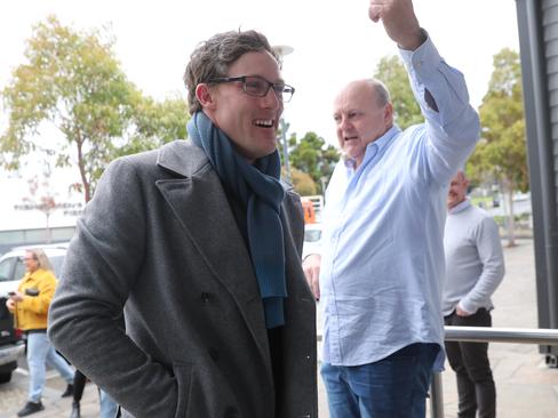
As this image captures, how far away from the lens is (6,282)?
9307mm

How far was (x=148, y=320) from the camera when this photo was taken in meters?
1.25

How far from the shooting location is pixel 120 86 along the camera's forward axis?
9451 mm

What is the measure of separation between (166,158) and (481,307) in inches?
106

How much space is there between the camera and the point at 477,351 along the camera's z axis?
3205 mm

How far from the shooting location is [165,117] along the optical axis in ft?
29.3

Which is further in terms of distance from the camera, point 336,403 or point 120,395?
point 336,403

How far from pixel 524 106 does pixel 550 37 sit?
2.15 feet

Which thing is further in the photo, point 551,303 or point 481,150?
point 481,150

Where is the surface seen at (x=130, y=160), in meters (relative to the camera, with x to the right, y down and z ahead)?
(-0.34, -0.11, 1.27)

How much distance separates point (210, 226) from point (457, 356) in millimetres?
2735

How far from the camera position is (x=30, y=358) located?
5740 mm

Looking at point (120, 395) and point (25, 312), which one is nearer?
point (120, 395)

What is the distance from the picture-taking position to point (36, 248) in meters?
6.29

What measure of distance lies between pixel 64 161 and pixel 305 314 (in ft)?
27.9

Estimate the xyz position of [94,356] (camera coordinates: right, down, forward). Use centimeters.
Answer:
(-38, 31, 114)

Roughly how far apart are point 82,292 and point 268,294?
41cm

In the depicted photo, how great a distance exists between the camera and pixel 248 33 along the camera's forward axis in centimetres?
137

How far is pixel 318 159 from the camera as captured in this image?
2317 cm

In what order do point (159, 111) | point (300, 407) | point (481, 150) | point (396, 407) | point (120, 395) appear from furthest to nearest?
point (481, 150)
point (159, 111)
point (396, 407)
point (300, 407)
point (120, 395)

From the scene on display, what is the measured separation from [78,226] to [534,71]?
4.82m

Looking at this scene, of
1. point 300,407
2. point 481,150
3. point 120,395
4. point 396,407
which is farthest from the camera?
point 481,150

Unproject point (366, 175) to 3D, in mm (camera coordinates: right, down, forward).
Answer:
(320, -123, 2015)
